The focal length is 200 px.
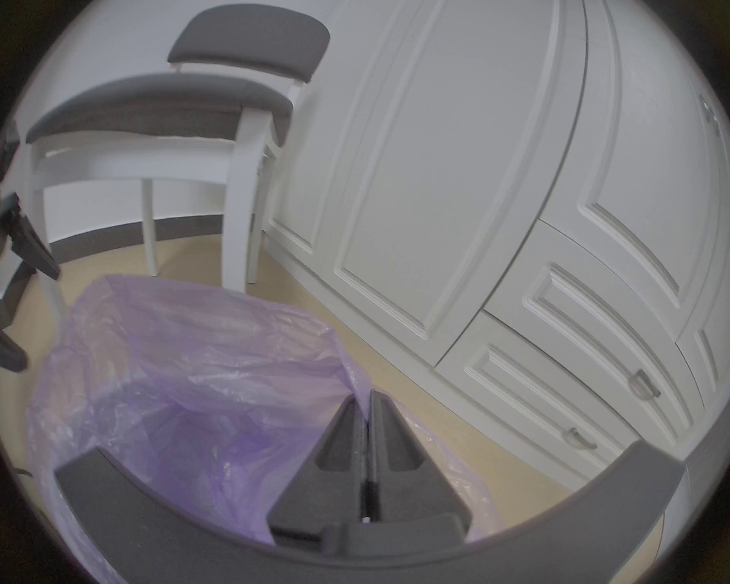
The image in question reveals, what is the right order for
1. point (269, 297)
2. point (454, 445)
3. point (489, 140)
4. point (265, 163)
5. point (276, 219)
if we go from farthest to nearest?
point (276, 219), point (269, 297), point (265, 163), point (454, 445), point (489, 140)

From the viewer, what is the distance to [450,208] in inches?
12.76

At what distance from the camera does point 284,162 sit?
572mm

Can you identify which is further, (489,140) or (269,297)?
(269,297)

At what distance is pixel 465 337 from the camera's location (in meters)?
0.361

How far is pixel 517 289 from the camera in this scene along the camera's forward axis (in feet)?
0.930

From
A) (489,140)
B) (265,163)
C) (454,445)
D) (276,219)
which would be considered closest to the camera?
(489,140)

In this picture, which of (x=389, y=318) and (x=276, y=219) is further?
(x=276, y=219)

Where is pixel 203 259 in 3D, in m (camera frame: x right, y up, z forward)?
(-0.581, 0.122, 0.583)

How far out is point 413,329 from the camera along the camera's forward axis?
43.0 centimetres

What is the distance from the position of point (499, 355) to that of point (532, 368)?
0.074m

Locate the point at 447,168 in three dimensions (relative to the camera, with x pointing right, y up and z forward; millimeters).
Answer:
(153, 227, 307)

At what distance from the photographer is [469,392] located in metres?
0.376

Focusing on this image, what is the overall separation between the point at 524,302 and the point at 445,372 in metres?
0.223

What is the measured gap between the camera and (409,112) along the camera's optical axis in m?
0.311

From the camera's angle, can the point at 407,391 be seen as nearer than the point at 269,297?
Yes

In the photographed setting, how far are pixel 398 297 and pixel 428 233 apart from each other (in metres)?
0.154

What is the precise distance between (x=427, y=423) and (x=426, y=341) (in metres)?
0.188

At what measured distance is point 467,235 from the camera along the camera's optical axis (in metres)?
0.319

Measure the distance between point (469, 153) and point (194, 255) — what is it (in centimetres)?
87.5

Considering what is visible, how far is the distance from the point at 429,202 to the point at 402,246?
10.5 cm

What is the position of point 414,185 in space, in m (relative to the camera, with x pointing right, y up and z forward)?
(0.099, 0.211, 0.354)

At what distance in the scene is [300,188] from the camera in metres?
0.551
